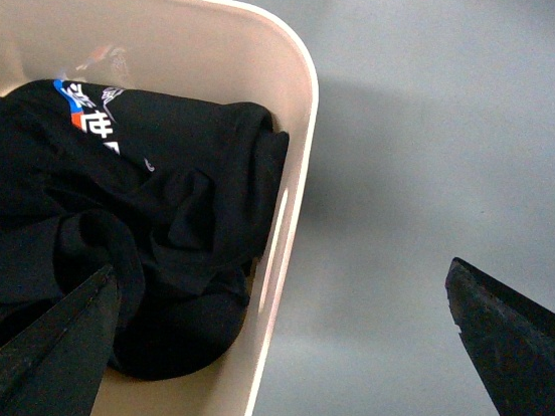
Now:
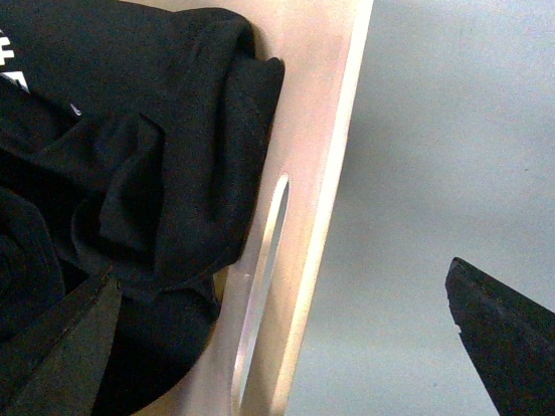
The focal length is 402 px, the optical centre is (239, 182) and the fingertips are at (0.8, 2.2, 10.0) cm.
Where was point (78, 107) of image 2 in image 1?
[153, 165]
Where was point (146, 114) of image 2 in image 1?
[200, 168]
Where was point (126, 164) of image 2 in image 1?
[187, 200]
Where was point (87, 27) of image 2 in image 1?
[167, 114]
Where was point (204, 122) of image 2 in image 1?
[242, 171]
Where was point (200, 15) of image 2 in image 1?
[239, 106]
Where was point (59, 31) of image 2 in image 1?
[149, 117]
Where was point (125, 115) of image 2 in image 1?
[185, 170]
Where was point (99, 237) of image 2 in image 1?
[171, 244]
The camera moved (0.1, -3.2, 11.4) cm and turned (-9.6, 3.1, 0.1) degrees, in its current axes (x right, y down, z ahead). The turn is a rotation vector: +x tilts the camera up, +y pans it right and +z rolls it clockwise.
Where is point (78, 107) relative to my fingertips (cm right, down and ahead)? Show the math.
Same point in image 1: (153, 165)
Lens distortion: small
With the camera's turn undone = (153, 165) rotated by (9.6, -3.1, -0.1) degrees = (128, 96)
Shift in x = 128 - 78 = 50 px
Pixels from centre = 128 - 239 = -111 px
Depth = (focal length * move right - pixels from centre * move ahead) / shift = (402 * 0.1 - (-111) * 11.4) / 50 = (40.2 - (-1265.4)) / 50 = 1305.6 / 50 = 26.1 cm
Right of the camera = (x - centre x) * depth / focal length = (78 - 239) * 26.1 / 402 = -10.5 cm
Down from the camera = (y - centre y) * depth / focal length = (107 - 182) * 26.1 / 402 = -4.9 cm
Offset = (right, down, depth) - fingertips = (-10.5, -4.9, 26.1) - (0.8, 2.2, 10.0) = (-11.3, -7.1, 16.1) cm
If I closed now, would that point be between the fingertips? no
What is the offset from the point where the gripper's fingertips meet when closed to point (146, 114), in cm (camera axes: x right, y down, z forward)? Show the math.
Same point in image 1: (200, 168)
Lens distortion: small
With the camera's turn undone = (200, 168) rotated by (9.6, -3.1, -0.1) degrees = (177, 99)
Shift in x = 177 - 146 = 31 px
Pixels from centre = 177 - 239 = -62 px
Depth = (focal length * move right - pixels from centre * move ahead) / shift = (402 * 0.1 - (-62) * 11.4) / 31 = (40.2 - (-706.8)) / 31 = 747 / 31 = 24.1 cm
Right of the camera = (x - centre x) * depth / focal length = (146 - 239) * 24.1 / 402 = -5.6 cm
Down from the camera = (y - centre y) * depth / focal length = (114 - 182) * 24.1 / 402 = -4.1 cm
Offset = (right, down, depth) - fingertips = (-5.6, -4.1, 24.1) - (0.8, 2.2, 10.0) = (-6.4, -6.3, 14.1) cm
If I closed now, would that point be between the fingertips? no
